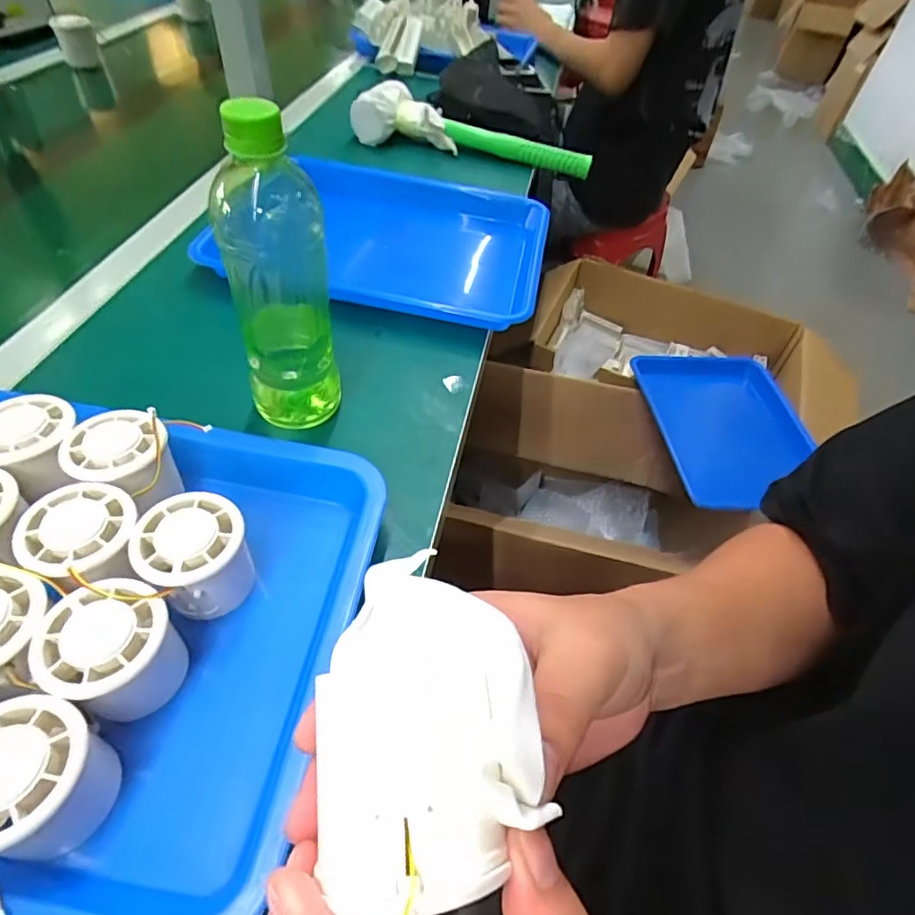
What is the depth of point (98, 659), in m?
0.252
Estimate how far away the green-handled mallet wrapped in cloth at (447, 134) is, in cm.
78.4
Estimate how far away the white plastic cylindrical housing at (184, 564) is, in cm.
31.5
